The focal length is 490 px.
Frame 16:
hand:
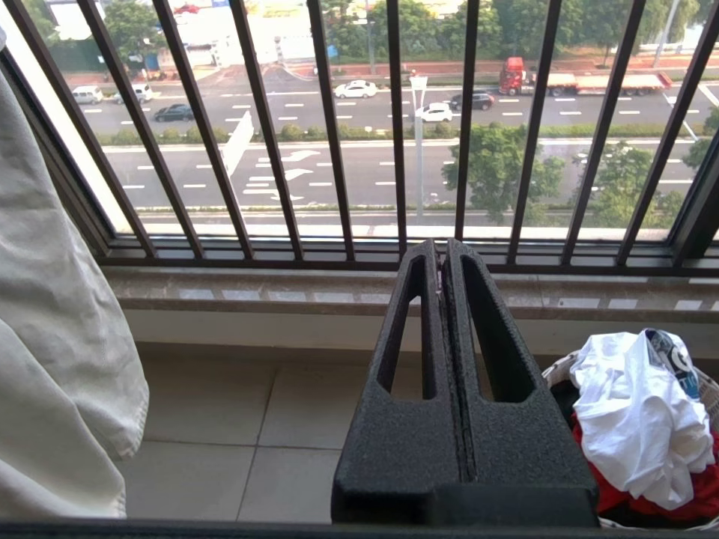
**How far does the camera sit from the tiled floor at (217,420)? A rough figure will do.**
127 cm.

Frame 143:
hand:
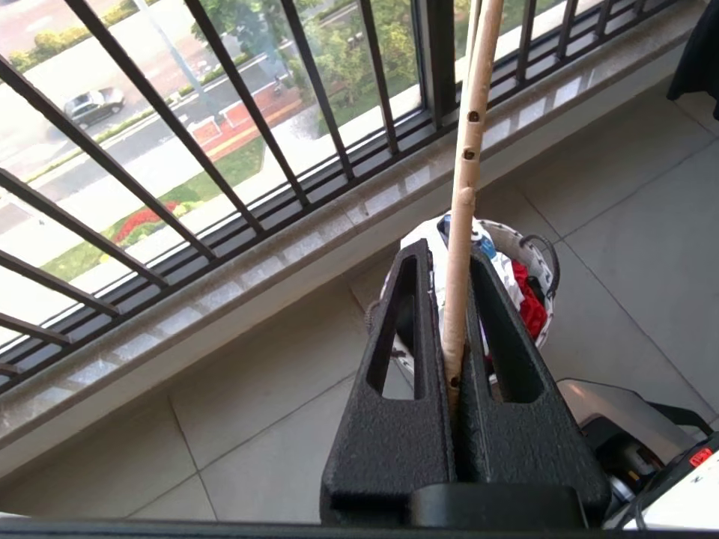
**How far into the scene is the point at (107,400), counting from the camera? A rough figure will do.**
128 cm.

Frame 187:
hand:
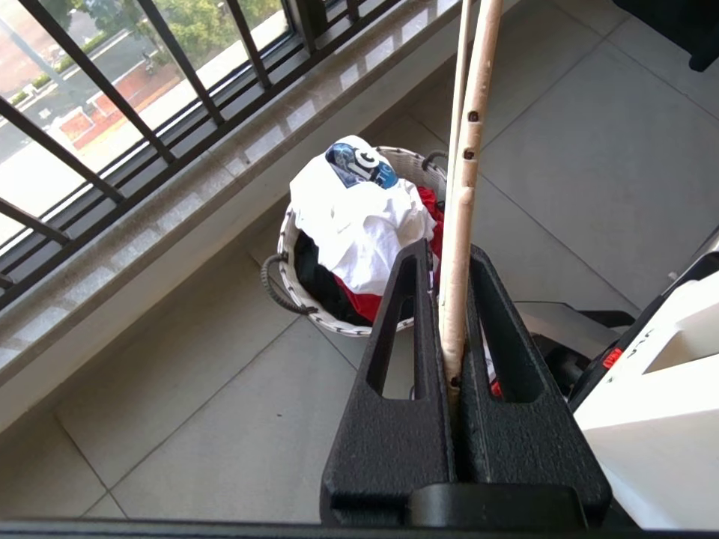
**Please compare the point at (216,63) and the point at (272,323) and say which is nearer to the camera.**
The point at (216,63).

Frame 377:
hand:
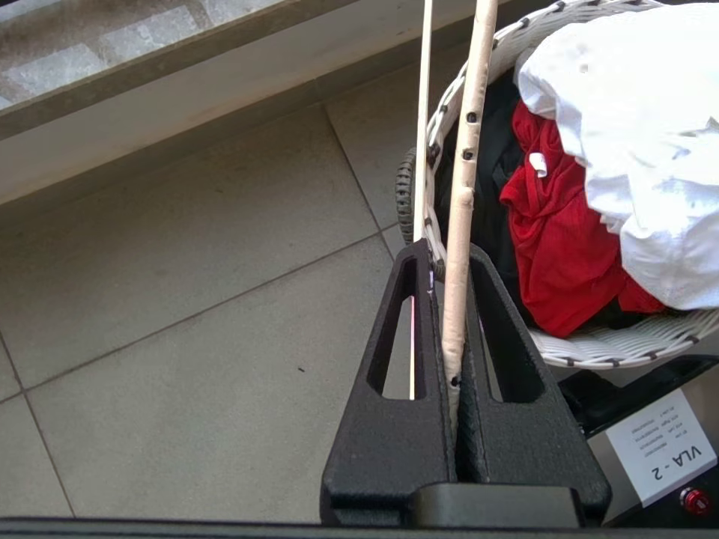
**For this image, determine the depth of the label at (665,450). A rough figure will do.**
51 cm.

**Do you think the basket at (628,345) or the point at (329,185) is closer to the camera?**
The basket at (628,345).

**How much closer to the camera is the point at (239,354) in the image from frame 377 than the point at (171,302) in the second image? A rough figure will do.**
43 cm.

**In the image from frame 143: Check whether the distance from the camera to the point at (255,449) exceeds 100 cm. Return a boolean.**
True

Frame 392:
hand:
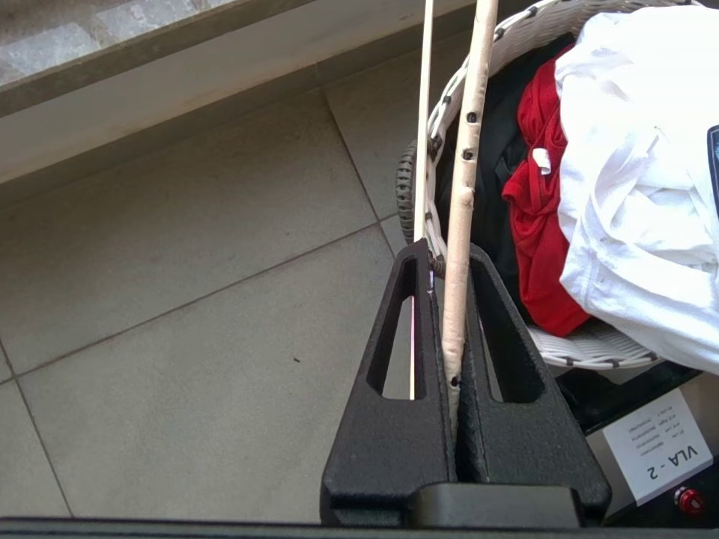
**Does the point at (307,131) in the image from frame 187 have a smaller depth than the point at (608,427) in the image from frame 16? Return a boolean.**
False

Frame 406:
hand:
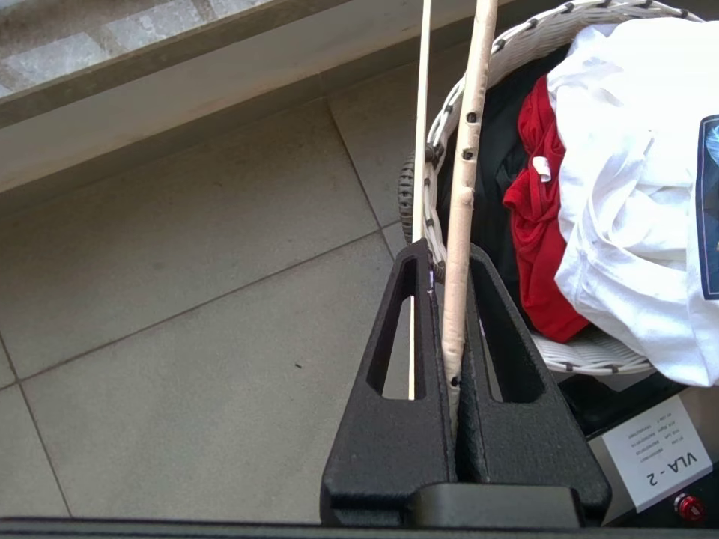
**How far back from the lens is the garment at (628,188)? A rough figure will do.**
37 cm.

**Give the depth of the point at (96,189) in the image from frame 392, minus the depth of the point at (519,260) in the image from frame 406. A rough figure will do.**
30 cm.

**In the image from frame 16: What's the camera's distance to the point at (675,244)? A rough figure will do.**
107 cm.

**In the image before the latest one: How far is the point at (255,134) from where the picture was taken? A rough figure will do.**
77 cm.

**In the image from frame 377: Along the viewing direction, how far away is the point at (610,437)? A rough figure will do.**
52 cm.

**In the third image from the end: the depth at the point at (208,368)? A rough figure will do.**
77 cm.

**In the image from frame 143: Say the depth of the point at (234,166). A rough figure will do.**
104 cm.

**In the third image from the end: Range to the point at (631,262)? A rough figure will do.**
38 cm.

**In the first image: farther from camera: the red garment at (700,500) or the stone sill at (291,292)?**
The stone sill.

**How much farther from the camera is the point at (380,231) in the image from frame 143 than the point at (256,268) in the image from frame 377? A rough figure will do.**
51 cm.

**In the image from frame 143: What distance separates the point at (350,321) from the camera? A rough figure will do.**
138 cm.

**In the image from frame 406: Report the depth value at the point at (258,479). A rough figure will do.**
75 cm.

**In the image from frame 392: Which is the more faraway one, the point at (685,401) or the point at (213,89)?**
The point at (213,89).

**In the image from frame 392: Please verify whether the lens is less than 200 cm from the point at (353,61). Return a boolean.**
True

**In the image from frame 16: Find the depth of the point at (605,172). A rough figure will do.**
97 cm.

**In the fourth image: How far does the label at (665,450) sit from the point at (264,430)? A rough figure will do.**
54 cm.

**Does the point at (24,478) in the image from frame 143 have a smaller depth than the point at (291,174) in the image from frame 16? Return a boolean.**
False

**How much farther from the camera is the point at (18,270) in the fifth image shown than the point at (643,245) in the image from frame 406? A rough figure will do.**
40 cm.

